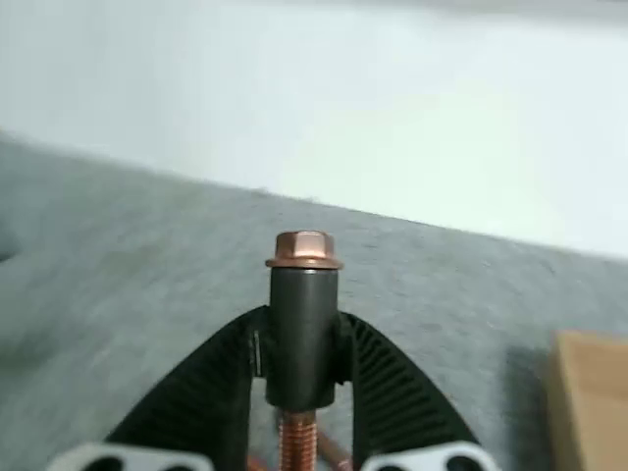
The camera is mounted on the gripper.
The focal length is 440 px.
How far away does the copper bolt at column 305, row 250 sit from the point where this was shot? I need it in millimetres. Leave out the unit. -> 123
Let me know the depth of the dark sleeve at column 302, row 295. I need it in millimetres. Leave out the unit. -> 117
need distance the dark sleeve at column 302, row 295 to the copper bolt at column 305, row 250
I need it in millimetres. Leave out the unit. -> 13
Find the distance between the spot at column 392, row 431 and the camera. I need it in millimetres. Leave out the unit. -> 83
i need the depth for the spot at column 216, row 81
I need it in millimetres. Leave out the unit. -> 477
